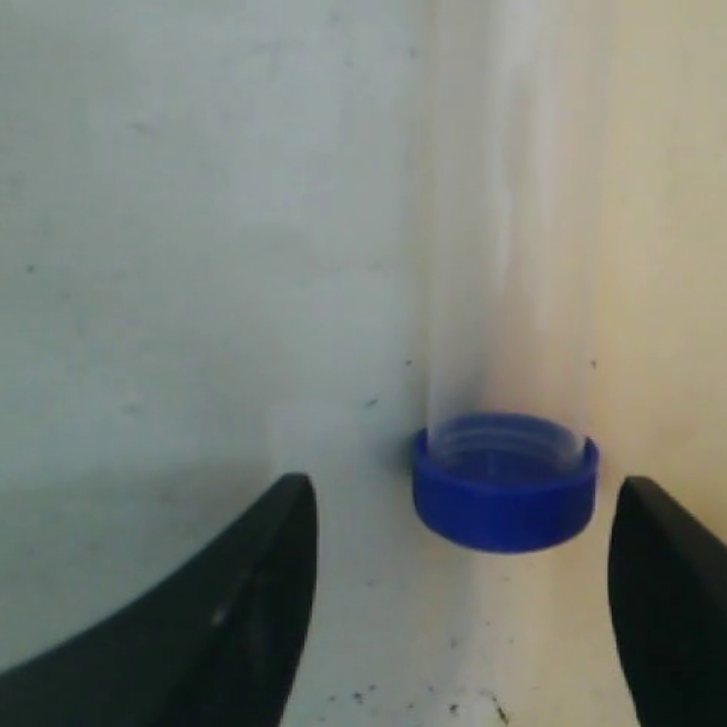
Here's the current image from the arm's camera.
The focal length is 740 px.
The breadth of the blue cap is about 3.0 centimeters.
